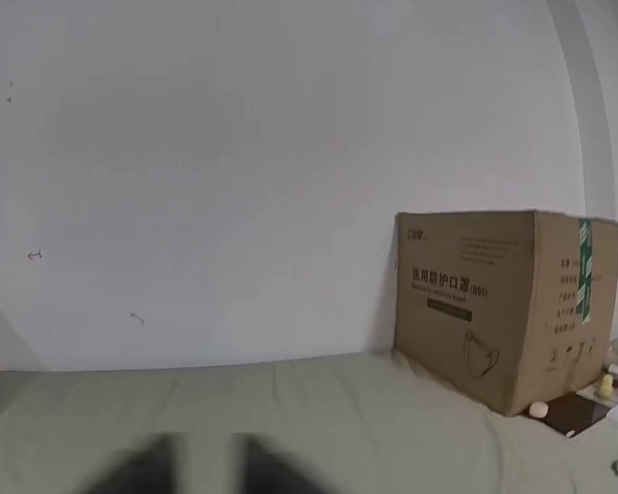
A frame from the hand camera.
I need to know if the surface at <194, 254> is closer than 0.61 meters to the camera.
No.
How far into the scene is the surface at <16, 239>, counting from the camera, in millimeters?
898 millimeters.
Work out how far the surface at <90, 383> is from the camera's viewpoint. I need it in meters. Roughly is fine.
0.88 meters.
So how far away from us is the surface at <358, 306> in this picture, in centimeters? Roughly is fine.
131 centimeters.
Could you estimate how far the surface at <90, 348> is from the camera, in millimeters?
995 millimeters.
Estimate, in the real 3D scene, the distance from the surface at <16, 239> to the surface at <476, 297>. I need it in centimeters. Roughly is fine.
141 centimeters.
